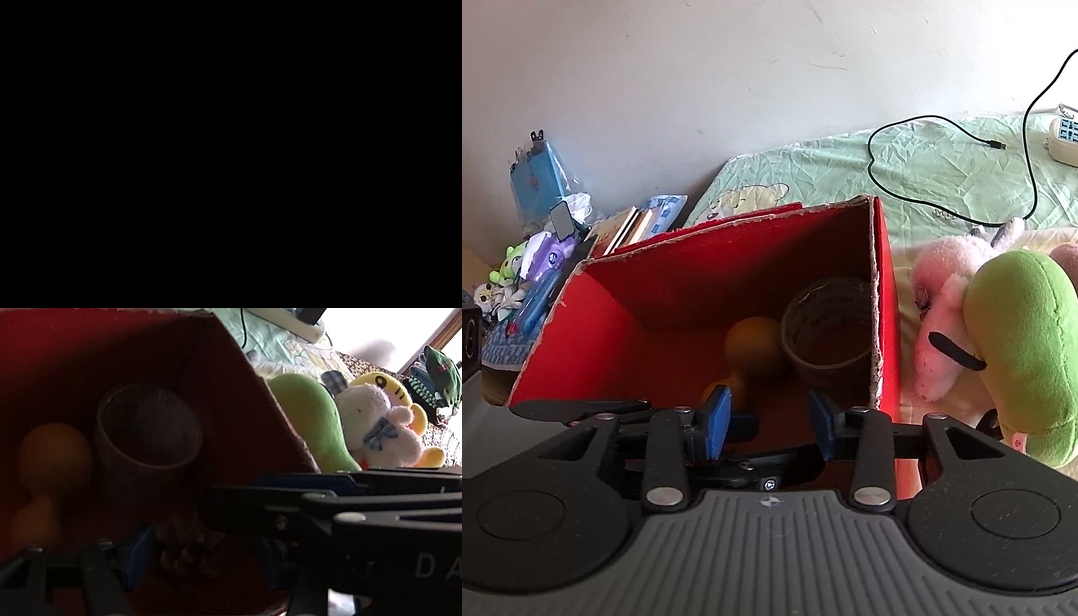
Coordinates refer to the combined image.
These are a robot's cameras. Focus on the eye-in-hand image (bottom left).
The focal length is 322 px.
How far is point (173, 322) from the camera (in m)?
0.215
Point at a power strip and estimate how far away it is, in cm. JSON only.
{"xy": [285, 309], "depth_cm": 55.8}
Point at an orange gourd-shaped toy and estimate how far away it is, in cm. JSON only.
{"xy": [52, 466], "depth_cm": 19.2}
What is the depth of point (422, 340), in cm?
114.7
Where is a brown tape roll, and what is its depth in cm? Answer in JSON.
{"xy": [149, 434], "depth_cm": 28.3}
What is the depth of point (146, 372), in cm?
24.7
